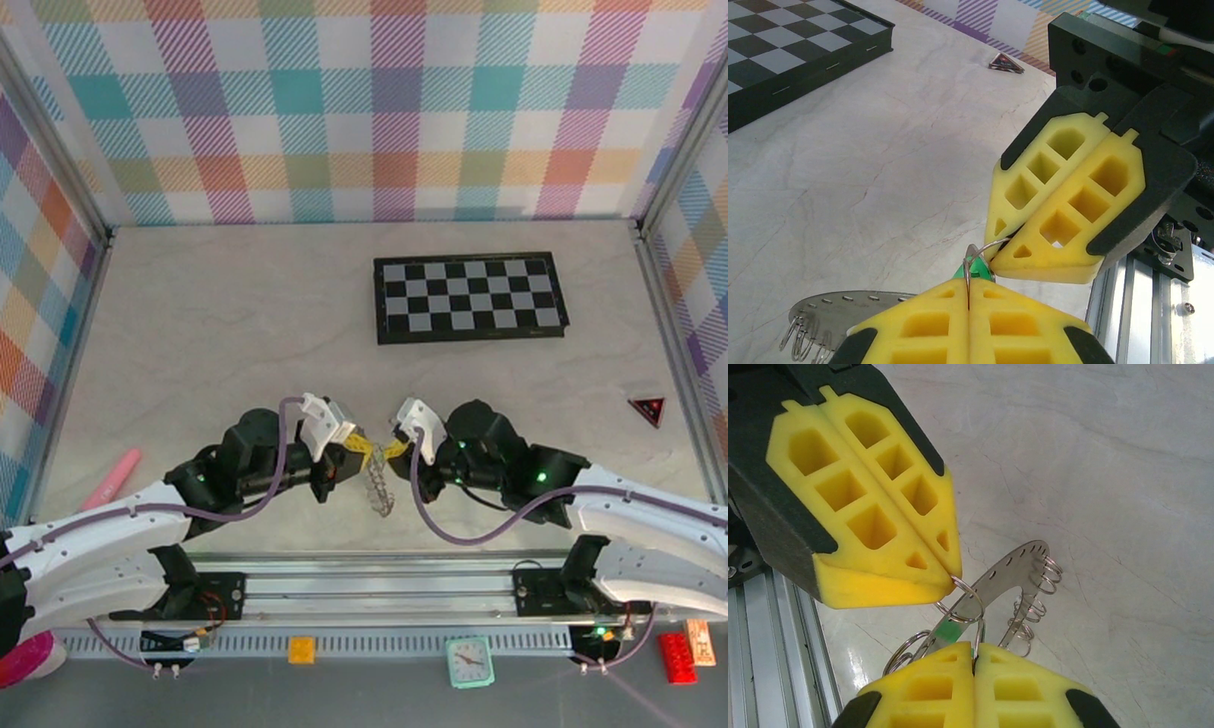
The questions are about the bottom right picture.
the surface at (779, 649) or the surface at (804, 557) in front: surface at (804, 557)
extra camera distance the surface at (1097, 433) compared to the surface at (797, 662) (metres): 0.101
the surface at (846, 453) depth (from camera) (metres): 0.080
